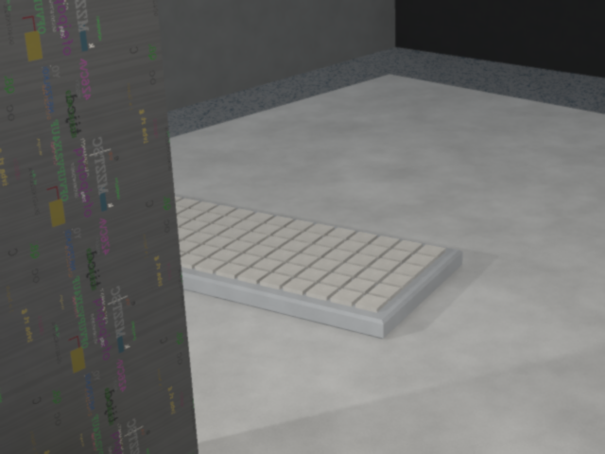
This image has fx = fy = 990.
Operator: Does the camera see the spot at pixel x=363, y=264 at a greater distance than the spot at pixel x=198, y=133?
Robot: No.
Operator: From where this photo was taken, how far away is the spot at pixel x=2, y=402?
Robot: 395 millimeters.
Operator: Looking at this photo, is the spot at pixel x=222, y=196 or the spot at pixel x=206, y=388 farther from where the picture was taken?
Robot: The spot at pixel x=222, y=196.
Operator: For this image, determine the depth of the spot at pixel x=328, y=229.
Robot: 776 millimeters.
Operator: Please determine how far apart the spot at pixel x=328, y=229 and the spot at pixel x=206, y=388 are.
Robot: 219 millimeters.
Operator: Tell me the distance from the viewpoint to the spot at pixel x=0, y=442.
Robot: 399 millimeters.
